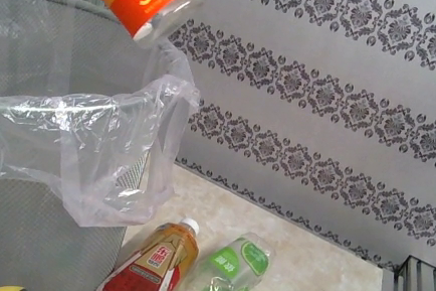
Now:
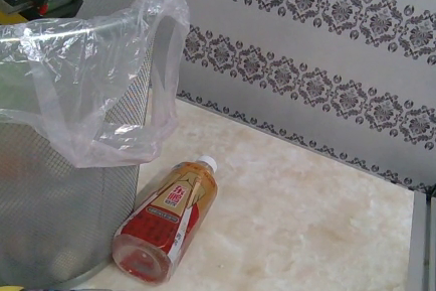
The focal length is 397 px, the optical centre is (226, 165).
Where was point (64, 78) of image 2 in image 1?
[88, 146]
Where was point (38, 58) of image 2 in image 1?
[68, 128]
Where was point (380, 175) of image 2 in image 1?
[351, 250]
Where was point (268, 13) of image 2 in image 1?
[258, 90]
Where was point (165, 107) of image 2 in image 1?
[163, 173]
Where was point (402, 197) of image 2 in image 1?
[371, 274]
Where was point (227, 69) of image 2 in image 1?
[214, 136]
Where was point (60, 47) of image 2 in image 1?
[88, 120]
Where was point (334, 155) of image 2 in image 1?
[308, 227]
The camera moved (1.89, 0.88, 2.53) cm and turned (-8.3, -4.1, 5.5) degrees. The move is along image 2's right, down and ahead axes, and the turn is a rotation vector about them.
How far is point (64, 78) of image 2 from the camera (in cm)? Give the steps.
In image 1: (88, 146)
Lens distortion: small
Without the rotation = (88, 146) rotated by (8.3, 4.1, -5.5) degrees = (113, 101)
Shift in x = 113 - 64 = 49 px
Pixels from centre = 113 - 226 = -113 px
Depth = (focal length * move right - pixels from centre * move ahead) / shift = (397 * 1.89 - (-113) * 2.53) / 49 = (750.33 - (-285.89)) / 49 = 1036.22 / 49 = 21.1 cm
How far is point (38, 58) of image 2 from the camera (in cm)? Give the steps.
In image 1: (68, 128)
Lens distortion: small
Without the rotation = (68, 128) rotated by (8.3, 4.1, -5.5) degrees = (92, 85)
Shift in x = 92 - 38 = 54 px
Pixels from centre = 92 - 226 = -134 px
Depth = (focal length * move right - pixels from centre * move ahead) / shift = (397 * 1.89 - (-134) * 2.53) / 54 = (750.33 - (-339.02)) / 54 = 1089.35 / 54 = 20.2 cm
